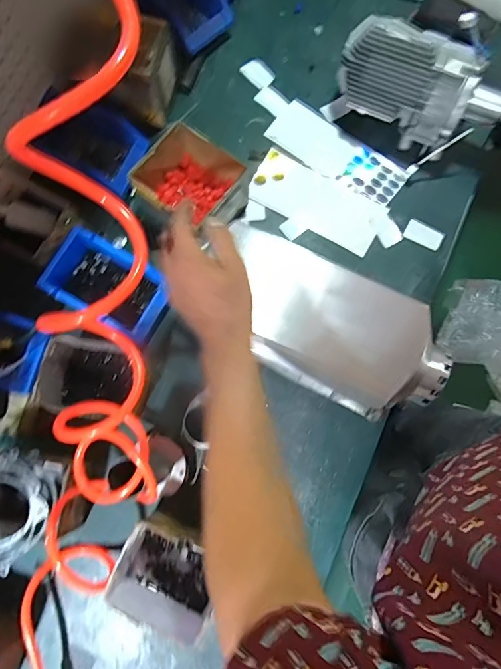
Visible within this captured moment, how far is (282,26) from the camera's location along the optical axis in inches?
32.43

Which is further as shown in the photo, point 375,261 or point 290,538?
point 375,261

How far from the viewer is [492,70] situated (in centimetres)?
85.2

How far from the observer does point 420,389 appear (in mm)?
544

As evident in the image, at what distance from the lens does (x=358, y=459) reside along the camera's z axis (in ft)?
2.186

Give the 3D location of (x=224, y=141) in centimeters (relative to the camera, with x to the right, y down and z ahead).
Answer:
(-4.9, -36.7, 79.6)

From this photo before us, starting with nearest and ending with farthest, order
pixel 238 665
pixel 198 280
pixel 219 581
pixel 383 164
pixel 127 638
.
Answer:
pixel 238 665
pixel 219 581
pixel 198 280
pixel 127 638
pixel 383 164

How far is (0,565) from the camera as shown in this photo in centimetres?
54.1

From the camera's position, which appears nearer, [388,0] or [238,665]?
[238,665]

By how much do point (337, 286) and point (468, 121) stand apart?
43.5cm

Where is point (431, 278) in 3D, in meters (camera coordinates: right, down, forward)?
(0.319, -0.098, 0.734)

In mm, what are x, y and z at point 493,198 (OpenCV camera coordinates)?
(913, -511, 1567)

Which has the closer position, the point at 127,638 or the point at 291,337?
the point at 291,337

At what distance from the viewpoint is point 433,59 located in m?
0.641

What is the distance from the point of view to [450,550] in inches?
9.33

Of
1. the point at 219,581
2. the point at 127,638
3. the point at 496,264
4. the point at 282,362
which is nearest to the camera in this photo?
the point at 219,581

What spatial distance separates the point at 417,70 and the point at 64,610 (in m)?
0.989

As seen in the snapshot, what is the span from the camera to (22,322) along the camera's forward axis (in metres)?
0.667

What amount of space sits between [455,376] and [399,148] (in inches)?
38.02

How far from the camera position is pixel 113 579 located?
1.832 feet

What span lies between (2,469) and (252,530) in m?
0.421

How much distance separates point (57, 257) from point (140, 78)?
0.317 metres

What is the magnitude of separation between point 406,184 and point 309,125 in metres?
0.211
